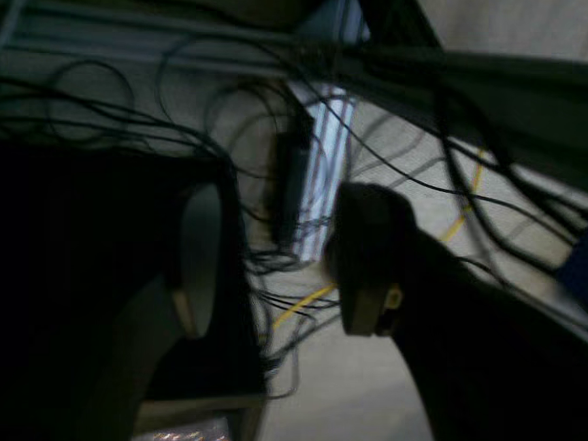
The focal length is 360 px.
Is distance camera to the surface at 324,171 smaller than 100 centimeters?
Yes.
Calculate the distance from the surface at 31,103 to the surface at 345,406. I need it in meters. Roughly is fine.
1.02 meters.
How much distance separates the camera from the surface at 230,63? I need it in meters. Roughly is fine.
0.52 meters.
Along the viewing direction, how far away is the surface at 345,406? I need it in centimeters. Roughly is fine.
101 centimeters.
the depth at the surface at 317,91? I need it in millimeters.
565 millimeters.
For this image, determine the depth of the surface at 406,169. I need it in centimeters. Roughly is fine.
74 centimeters.
